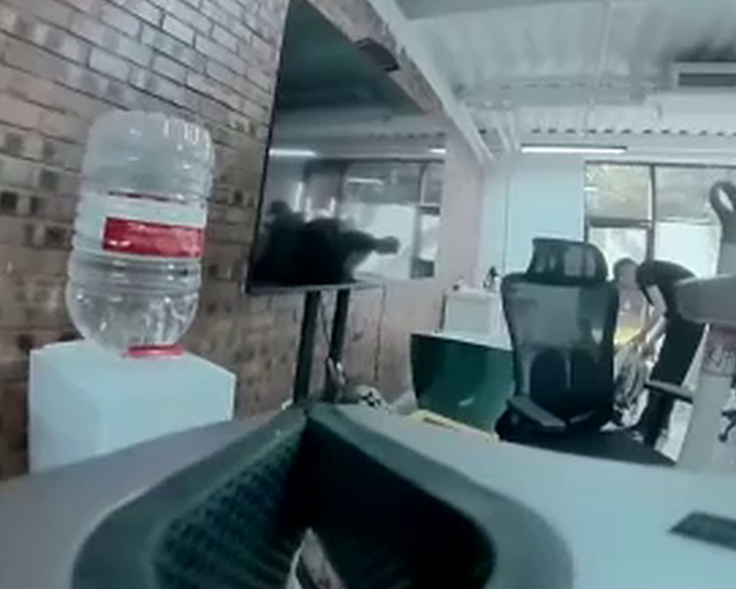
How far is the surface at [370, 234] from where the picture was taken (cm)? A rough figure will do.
135 cm.
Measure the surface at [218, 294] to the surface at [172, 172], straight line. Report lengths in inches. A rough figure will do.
28 in.
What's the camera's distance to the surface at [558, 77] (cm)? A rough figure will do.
368 cm.
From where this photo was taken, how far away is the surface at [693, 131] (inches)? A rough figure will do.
190 in.
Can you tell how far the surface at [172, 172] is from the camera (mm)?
644 mm.
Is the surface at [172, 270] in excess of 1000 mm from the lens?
Nope.
